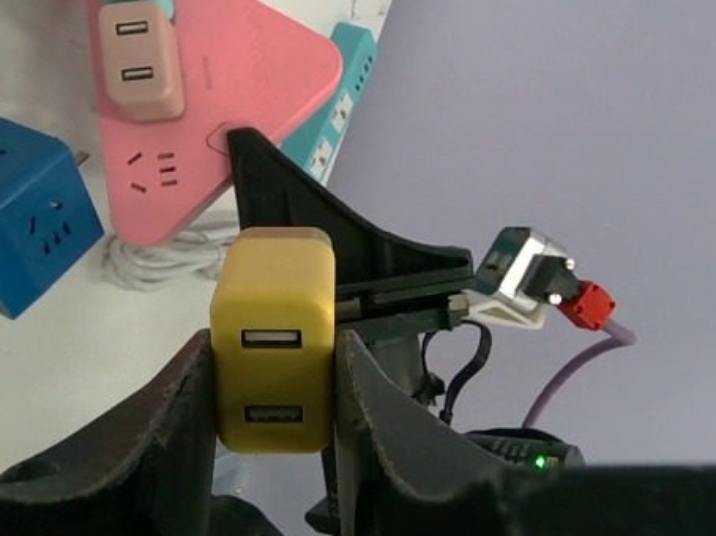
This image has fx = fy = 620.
Could you tell me how far apart pixel <600, 38> and pixel <175, 364> really are?
(A) 28.6cm
(B) 67.5cm
(C) 44.0cm
Answer: B
Could you tell me how far apart pixel <494, 204> and pixel <436, 11> really are?
(A) 23.7cm
(B) 35.5cm
Answer: A
Could you tell me how far apart pixel <641, 363> and pixel <365, 393> really are?
(A) 62.6cm
(B) 130.7cm
(C) 273.2cm
(D) 29.9cm
Answer: A
Depth estimate for pixel <600, 38>, please.
(A) 17.9cm
(B) 34.5cm
(C) 66.4cm
(D) 9.3cm
Answer: C
Looking at this photo, is pixel <494, 204> farther from the camera than pixel <365, 393>?
(A) Yes
(B) No
Answer: A
